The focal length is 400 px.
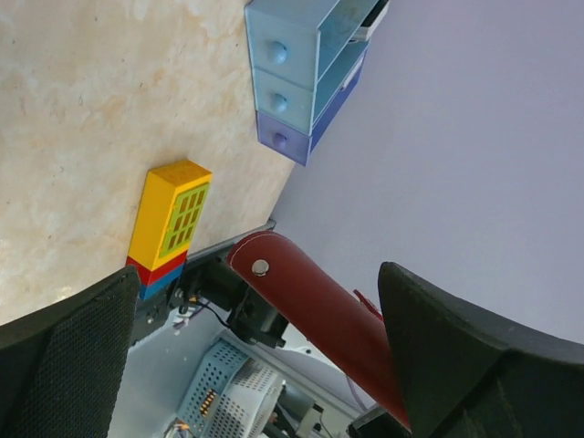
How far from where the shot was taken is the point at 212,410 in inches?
34.68

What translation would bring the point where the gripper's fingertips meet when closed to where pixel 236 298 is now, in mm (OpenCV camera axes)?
(-70, 97, 424)

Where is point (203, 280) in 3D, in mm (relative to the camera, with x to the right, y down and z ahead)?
(-134, 92, 582)

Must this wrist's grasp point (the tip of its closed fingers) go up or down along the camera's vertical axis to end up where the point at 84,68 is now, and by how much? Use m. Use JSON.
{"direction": "up", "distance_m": 0.110}

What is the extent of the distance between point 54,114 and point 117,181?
0.092 meters

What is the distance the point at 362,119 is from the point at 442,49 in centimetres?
18.8

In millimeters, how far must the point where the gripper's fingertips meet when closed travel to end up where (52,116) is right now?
171

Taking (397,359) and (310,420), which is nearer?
(397,359)

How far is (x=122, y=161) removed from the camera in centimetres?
30.5

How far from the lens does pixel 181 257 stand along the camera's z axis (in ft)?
1.396

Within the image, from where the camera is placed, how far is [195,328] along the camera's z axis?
2.382 feet

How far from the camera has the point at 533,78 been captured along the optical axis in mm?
725

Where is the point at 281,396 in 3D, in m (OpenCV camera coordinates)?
(-0.032, 0.494, 1.094)

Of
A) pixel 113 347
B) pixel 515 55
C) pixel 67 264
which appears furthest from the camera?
pixel 515 55

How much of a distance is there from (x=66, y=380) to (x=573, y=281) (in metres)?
0.867

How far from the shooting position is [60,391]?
0.273 feet

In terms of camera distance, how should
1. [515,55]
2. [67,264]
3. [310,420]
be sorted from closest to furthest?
[67,264] → [515,55] → [310,420]

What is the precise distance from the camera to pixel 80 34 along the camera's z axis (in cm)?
21.3

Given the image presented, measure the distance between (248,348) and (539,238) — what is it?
648mm

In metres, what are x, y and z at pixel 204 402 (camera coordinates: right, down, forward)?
(-0.202, 0.422, 0.889)

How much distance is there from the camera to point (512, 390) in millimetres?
73

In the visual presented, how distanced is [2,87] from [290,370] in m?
0.878

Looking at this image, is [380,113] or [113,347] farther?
[380,113]

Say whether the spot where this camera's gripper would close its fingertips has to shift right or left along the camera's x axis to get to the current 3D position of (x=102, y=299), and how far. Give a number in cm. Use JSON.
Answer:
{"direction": "left", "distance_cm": 4.1}

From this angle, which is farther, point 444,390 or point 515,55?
point 515,55

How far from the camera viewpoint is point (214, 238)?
0.594 metres

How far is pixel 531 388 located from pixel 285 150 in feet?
1.583
